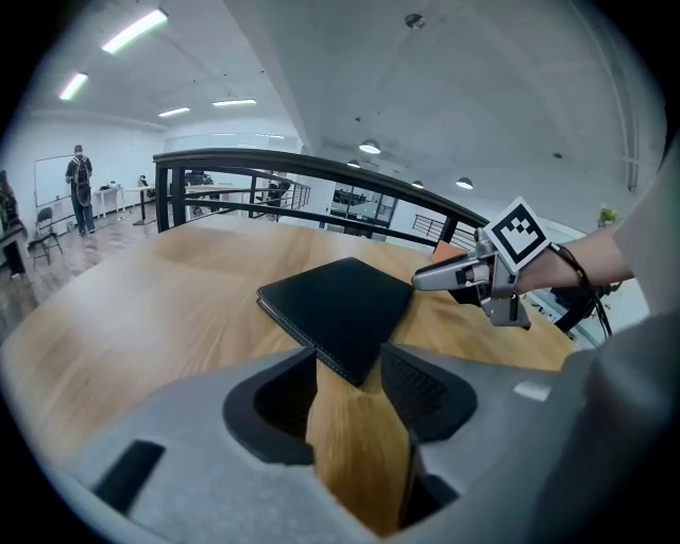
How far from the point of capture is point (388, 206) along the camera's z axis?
6.058m

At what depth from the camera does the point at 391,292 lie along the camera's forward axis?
0.257 metres

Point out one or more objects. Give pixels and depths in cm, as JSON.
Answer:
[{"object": "notebook", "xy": [340, 307], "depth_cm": 19.4}]

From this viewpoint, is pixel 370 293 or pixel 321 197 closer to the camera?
pixel 370 293

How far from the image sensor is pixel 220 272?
207 mm

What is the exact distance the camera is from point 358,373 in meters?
0.120

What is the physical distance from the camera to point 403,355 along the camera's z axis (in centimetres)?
7.0

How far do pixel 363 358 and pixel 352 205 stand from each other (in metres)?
6.503

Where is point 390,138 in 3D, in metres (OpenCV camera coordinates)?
(1.311, -3.779, 3.798)

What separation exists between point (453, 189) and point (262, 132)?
20.854 ft

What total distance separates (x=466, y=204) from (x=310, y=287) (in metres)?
6.571

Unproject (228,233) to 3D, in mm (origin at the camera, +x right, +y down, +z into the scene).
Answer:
(-296, -92, 353)

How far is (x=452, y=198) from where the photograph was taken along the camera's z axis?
5.036 metres

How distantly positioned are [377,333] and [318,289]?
97 millimetres

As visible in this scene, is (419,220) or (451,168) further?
(419,220)

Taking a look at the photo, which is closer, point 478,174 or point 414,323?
point 414,323

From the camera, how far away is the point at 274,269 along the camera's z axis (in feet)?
0.838

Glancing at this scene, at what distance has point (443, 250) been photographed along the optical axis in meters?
0.498
